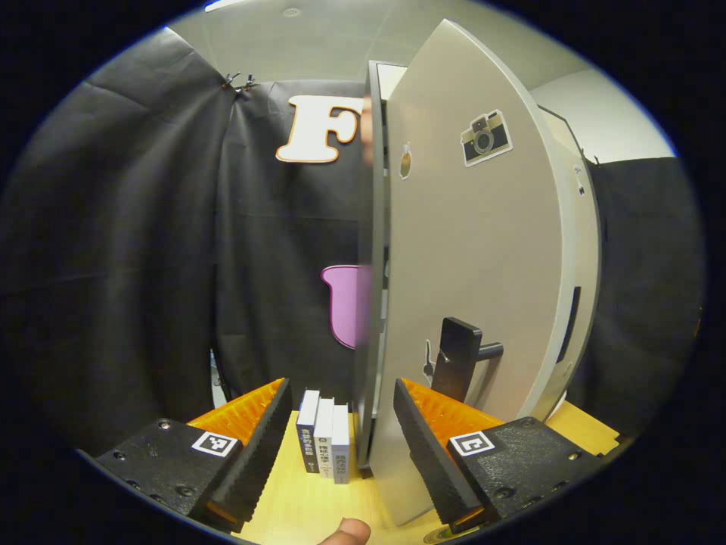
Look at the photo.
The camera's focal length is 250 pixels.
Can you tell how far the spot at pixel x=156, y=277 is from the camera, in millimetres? 344 mm
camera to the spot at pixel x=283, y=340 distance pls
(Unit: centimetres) 65.0 cm
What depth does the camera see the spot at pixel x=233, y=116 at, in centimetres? 54.2 cm
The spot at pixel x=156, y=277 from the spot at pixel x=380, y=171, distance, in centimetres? 45.7 cm
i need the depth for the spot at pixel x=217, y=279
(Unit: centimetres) 55.2 cm
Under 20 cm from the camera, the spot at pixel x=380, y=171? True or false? false
